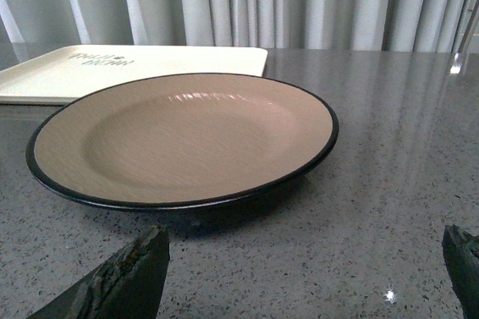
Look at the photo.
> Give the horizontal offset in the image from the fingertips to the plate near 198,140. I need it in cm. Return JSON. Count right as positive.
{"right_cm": -7.1}
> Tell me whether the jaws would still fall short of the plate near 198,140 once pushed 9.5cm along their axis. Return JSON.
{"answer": true}
